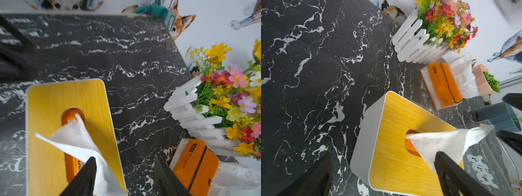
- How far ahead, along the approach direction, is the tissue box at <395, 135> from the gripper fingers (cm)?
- 5.6 cm.
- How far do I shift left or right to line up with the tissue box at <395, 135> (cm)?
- Right by 1.4 cm.
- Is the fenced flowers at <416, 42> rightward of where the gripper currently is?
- Yes.
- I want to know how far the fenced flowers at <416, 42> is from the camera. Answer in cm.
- 31.6 cm.
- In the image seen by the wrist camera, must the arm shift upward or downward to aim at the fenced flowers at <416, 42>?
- Up.
